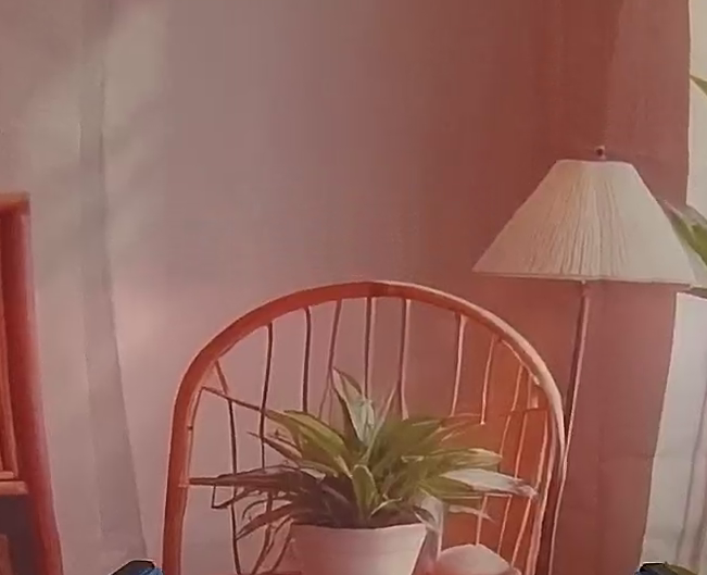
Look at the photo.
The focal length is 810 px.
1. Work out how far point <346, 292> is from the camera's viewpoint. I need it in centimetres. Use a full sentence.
The depth of point <346, 292> is 77.8 cm.
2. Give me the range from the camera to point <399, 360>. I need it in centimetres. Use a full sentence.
The range from the camera to point <399, 360> is 79.3 cm.
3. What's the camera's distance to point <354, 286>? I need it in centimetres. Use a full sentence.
Looking through the camera, point <354, 286> is about 77.7 cm away.
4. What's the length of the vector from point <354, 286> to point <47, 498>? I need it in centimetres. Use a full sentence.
The real-world distance between point <354, 286> and point <47, 498> is approximately 38.3 cm.
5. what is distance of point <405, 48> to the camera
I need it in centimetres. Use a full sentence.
As far as I can tell, point <405, 48> is 74.9 cm from the camera.
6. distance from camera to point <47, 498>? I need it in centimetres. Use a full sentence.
The distance from the camera to point <47, 498> is 77.6 cm.
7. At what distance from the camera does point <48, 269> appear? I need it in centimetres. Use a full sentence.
Measured from the camera, point <48, 269> is 74.5 cm away.
